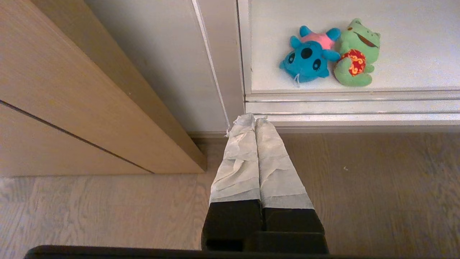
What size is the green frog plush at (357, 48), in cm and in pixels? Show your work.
Real size: about 18.7 cm
Edges: (352, 86), (361, 23)
Size in the image = sqrt((361 - 352)^2 + (86 - 23)^2) = 64 px
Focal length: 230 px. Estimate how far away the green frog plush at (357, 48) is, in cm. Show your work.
Distance from the camera = focal length * real size / size in the image = 230 * 18.7 / 64 = 67.2 cm
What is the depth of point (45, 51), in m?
0.200
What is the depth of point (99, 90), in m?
0.260
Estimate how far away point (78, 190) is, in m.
0.756
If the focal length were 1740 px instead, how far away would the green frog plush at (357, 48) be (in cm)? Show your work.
Distance from the camera = focal length * real size / size in the image = 1740 * 18.7 / 64 = 508.4 cm
